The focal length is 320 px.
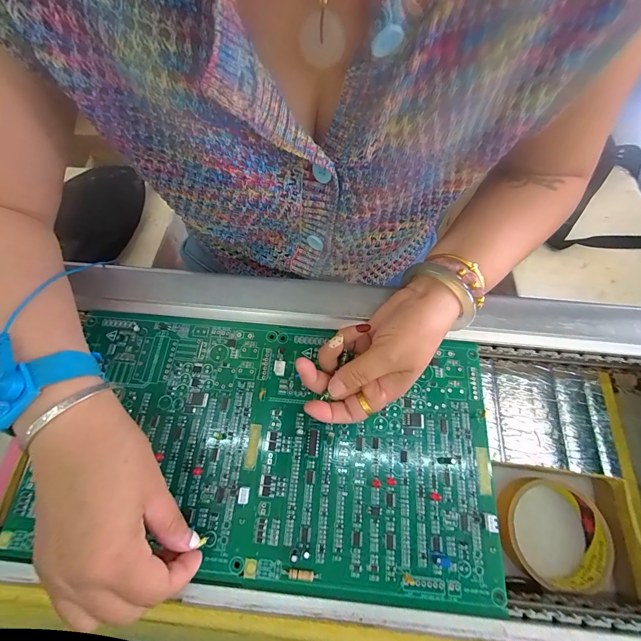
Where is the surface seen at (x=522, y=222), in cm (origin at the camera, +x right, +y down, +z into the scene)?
(17.2, -8.4, 27.8)

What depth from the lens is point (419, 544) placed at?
23.6 centimetres

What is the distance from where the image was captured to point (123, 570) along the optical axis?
0.166m

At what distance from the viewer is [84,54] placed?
0.171m

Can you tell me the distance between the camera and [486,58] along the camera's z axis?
0.177 m

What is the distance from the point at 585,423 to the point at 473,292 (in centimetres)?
24.9

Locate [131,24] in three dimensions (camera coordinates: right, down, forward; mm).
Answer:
(-97, -152, 161)

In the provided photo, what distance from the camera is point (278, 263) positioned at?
328 millimetres

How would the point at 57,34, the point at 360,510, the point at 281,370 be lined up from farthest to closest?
1. the point at 281,370
2. the point at 360,510
3. the point at 57,34

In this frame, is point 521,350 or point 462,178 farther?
point 521,350

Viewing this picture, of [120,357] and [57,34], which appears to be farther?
[120,357]

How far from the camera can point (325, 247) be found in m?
0.291

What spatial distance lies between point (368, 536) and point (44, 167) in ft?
1.176

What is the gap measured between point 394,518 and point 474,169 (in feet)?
0.866

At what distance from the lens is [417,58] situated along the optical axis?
0.178 meters

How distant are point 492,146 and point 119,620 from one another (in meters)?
0.366

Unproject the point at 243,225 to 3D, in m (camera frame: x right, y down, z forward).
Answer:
(-0.068, -0.085, 0.284)

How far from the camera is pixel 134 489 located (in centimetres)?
18.0

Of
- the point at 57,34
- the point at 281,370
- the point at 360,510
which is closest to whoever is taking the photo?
the point at 57,34

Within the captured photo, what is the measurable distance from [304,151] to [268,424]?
209 mm

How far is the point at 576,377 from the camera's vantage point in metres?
0.382

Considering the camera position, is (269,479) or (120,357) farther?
(120,357)

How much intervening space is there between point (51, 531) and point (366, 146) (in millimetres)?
283
